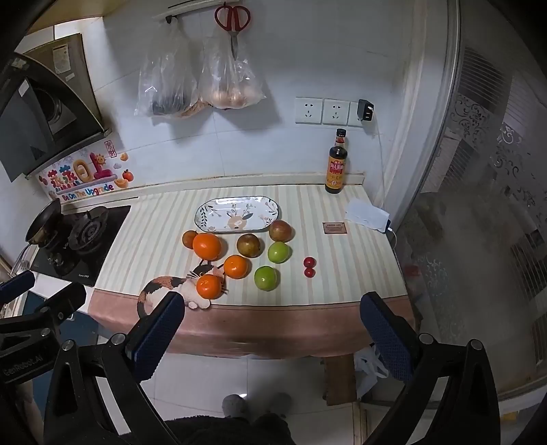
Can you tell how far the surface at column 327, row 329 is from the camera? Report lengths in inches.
About 17.4 in
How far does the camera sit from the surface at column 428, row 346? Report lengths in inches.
About 2.3 in
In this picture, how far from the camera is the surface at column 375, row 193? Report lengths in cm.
About 73.7 cm
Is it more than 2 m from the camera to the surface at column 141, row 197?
No
